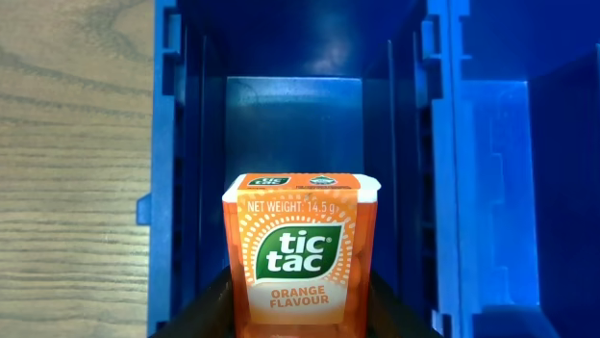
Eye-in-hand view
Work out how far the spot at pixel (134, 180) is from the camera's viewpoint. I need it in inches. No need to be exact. ~7 in
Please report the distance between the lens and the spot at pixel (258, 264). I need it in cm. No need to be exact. ~8 cm
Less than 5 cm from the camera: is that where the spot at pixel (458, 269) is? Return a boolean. false
